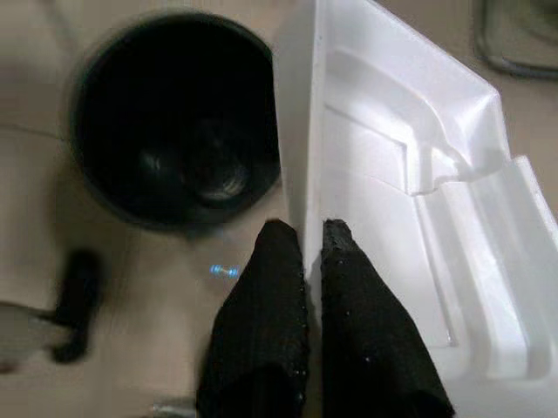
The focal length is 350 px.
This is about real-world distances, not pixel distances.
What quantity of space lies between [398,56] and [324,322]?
0.479ft

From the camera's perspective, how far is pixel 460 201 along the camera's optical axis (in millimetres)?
179

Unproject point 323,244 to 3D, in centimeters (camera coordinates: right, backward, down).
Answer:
(0.9, -7.8, 1.0)

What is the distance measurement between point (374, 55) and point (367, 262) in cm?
12.5

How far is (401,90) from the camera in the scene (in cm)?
17.9

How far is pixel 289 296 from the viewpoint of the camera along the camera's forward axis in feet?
0.205

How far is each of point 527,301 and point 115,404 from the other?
62.6cm

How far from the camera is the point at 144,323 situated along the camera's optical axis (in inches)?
22.79

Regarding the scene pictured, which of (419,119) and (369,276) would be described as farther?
(419,119)

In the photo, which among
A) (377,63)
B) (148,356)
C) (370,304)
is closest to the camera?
(370,304)

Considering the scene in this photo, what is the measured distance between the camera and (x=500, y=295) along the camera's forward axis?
0.160 m

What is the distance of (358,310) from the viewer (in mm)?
62

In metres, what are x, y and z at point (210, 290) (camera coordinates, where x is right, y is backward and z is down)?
(-0.121, -0.592, 0.152)

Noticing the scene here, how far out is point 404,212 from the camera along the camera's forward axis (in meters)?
0.163

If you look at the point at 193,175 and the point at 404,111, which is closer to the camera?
the point at 404,111

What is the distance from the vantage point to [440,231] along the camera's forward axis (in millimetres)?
167

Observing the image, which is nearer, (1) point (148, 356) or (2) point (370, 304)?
(2) point (370, 304)

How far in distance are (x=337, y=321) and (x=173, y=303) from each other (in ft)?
1.893

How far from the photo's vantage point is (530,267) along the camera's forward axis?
0.522 feet

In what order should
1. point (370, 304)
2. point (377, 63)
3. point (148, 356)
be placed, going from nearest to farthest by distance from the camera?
1. point (370, 304)
2. point (377, 63)
3. point (148, 356)

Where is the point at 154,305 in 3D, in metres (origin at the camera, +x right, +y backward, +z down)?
(-0.214, -0.584, 0.176)

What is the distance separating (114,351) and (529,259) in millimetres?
610

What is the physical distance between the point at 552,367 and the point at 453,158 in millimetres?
107
